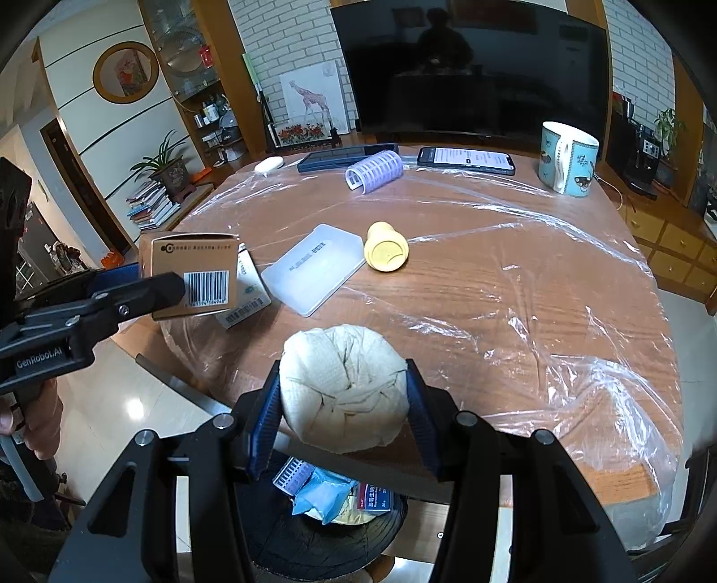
How far away from the viewer does pixel (459, 96) sit?
A. 43 cm B. 88 cm
Answer: B. 88 cm
Looking at this photo, would you say pixel (246, 76) is nearer to the camera than pixel (240, 456)?
A. No B. Yes
Answer: A. No
How far does the camera sit from pixel (507, 290)?
A. 9 cm B. 19 cm
Answer: B. 19 cm
Could you check if pixel (464, 214) is closer to the camera than 10 cm?
A. No B. Yes
Answer: A. No
Looking at this photo, is pixel (358, 393) farther from the camera than pixel (152, 441)?
A. Yes B. No
Answer: A. Yes
I need the actual distance from pixel (152, 441) to pixel (358, 393), not the on-screen one.
A. 7 cm B. 5 cm
Answer: A. 7 cm
